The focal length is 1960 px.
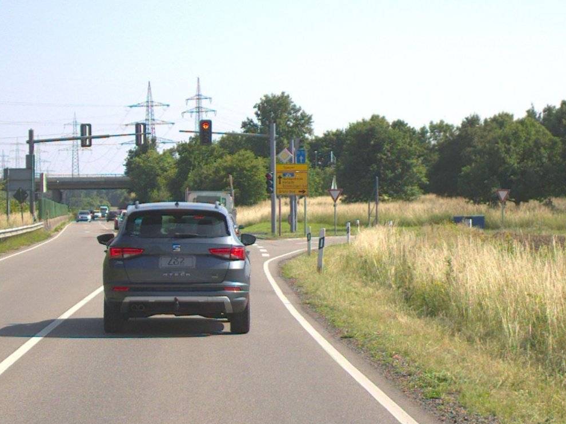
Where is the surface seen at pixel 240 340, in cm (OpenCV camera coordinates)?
(-48, 147, 2239)

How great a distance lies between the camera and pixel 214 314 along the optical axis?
23333 mm

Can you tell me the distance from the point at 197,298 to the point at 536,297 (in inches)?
165

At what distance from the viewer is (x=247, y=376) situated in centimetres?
1751

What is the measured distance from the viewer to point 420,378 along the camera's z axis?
1781 centimetres

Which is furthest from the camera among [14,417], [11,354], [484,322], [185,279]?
[484,322]

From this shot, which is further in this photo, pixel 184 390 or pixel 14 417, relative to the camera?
pixel 184 390

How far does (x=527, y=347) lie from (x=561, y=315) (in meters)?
0.61

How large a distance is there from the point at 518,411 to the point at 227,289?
8460mm

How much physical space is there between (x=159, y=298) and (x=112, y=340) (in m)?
0.82

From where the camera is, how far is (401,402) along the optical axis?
15469 mm

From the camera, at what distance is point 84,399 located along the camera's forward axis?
50.6 feet

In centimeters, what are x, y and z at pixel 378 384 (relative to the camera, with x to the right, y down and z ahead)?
(83, 149, 1700)

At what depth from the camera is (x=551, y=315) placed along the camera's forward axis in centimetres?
2247

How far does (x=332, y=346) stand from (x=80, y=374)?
4.60m

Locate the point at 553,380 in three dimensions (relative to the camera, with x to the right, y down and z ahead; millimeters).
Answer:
(2426, 1500, 17631)

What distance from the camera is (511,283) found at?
25.4m

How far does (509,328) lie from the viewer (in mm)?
24606

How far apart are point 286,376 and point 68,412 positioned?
351 centimetres

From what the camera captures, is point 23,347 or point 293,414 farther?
point 23,347

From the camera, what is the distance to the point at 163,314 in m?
23.3

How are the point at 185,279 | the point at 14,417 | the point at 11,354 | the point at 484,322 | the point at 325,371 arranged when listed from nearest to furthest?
1. the point at 14,417
2. the point at 325,371
3. the point at 11,354
4. the point at 185,279
5. the point at 484,322

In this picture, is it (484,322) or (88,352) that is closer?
(88,352)
